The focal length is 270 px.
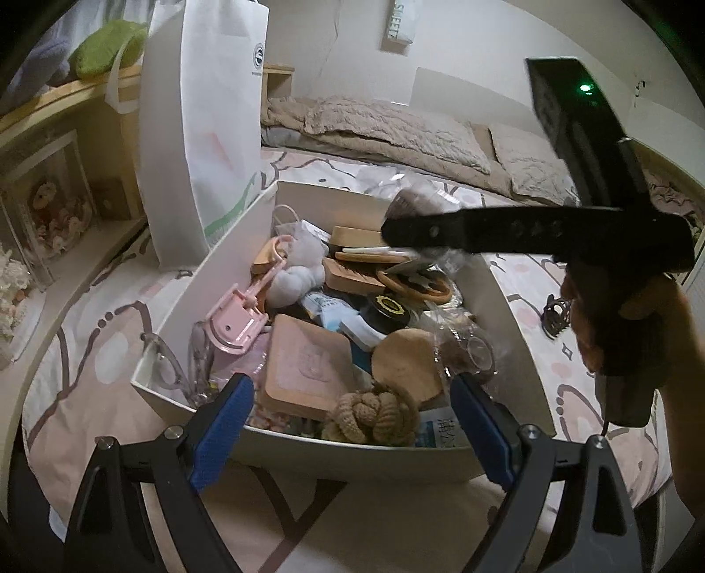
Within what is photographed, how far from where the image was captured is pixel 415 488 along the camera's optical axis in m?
0.191

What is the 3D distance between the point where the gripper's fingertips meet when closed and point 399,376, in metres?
0.086

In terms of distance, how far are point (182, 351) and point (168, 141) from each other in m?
0.232

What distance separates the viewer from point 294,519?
0.515 ft

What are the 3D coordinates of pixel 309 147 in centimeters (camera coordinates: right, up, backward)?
(-13.2, 50.7, -77.6)

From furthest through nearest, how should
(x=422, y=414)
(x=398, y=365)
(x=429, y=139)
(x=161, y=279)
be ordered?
(x=429, y=139) > (x=161, y=279) > (x=398, y=365) > (x=422, y=414)

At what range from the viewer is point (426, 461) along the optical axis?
5.09 inches

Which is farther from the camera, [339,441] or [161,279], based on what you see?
[161,279]

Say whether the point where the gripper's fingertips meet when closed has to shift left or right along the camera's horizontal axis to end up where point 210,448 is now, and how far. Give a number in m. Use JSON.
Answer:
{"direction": "left", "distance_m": 0.044}

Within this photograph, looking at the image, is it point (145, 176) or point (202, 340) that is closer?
point (202, 340)

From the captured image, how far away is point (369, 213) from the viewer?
354 millimetres

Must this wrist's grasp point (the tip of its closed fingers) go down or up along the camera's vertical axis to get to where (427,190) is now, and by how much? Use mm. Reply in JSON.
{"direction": "up", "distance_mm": 104}

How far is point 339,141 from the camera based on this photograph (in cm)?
76.1

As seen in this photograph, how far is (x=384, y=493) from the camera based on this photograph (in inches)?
7.31

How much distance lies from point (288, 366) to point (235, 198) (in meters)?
0.294

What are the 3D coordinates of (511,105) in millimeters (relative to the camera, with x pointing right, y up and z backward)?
(800, 973, -885)

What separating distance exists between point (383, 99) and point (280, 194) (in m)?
1.070

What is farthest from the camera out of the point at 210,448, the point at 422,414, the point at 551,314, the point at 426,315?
the point at 551,314

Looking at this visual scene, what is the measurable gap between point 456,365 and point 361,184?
566 millimetres

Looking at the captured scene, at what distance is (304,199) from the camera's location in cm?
34.1

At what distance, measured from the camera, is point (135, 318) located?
0.250 metres

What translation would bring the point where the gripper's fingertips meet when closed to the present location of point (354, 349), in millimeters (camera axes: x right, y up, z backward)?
(5, -5, -98)

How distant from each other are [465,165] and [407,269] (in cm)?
75.1

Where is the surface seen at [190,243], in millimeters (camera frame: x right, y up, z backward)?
(-208, 77, -305)

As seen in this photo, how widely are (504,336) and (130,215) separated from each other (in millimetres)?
587

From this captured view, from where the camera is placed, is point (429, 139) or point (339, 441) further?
point (429, 139)

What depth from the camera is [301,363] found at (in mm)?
173
